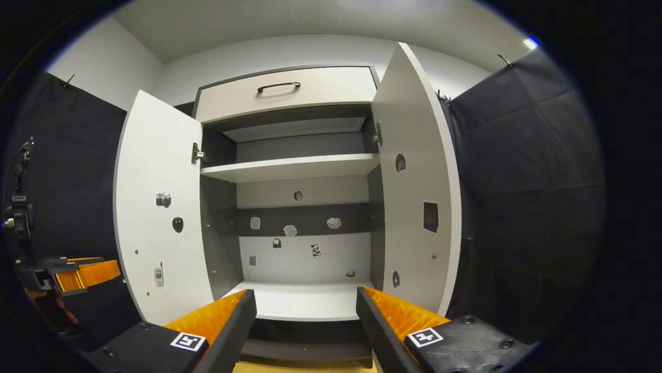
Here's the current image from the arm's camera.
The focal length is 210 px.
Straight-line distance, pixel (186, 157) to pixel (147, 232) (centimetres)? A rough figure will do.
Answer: approx 23 centimetres
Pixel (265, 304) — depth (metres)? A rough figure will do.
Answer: Maybe 0.51 metres.
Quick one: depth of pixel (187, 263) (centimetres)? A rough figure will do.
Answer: It's roughly 35 centimetres from the lens.
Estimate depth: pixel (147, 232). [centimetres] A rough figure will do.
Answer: The camera is 24 centimetres from pixel (147, 232).
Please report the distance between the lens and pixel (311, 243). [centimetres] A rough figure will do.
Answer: The camera is 73 centimetres from pixel (311, 243).
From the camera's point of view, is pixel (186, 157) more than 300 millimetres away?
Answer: Yes.
